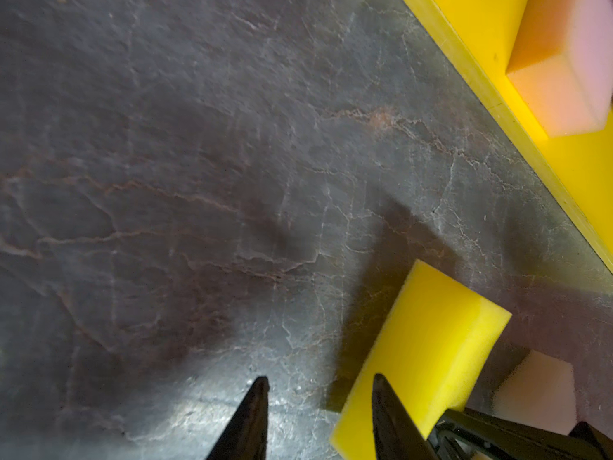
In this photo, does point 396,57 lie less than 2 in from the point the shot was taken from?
No
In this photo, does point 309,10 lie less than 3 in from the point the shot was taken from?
No
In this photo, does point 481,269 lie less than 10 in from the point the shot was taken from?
Yes
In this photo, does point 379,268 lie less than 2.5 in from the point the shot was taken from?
No
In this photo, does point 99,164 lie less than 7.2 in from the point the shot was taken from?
Yes
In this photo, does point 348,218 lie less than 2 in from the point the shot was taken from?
No
